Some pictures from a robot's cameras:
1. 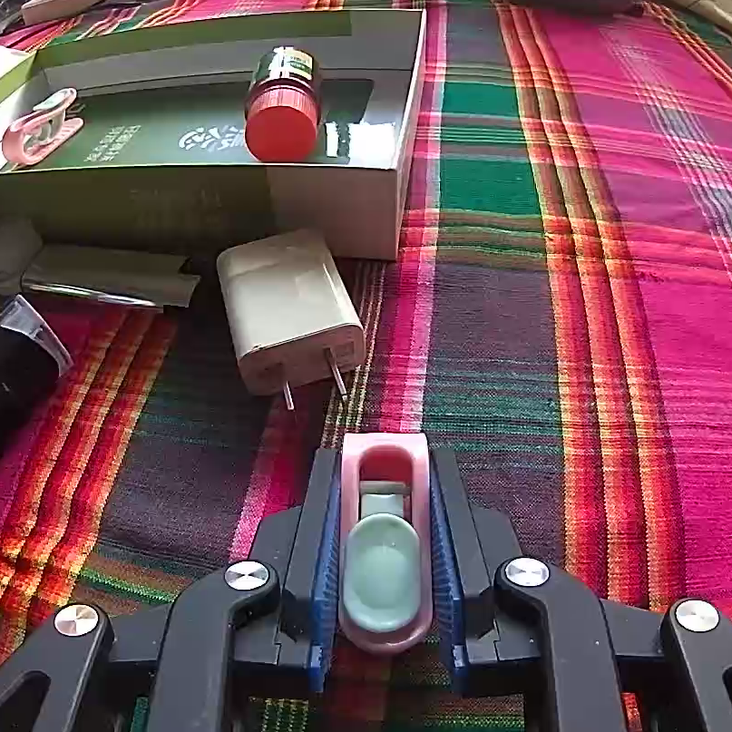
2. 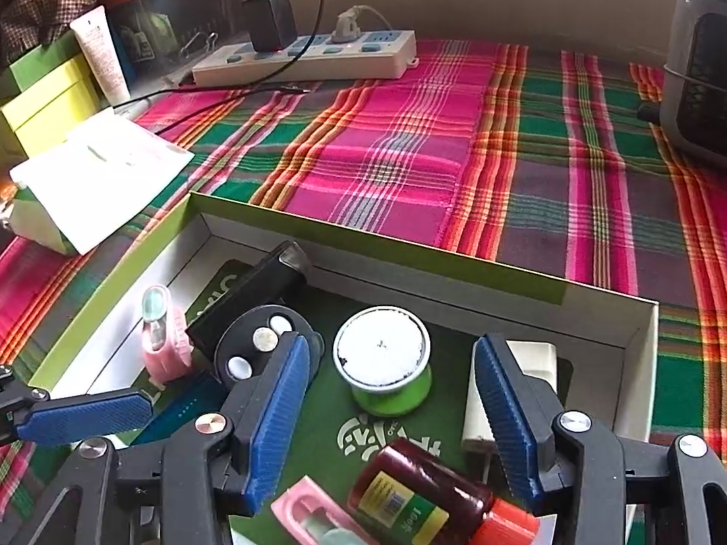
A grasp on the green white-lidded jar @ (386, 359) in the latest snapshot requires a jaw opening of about 33mm.
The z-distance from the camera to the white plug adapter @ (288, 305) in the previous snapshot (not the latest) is 141mm.
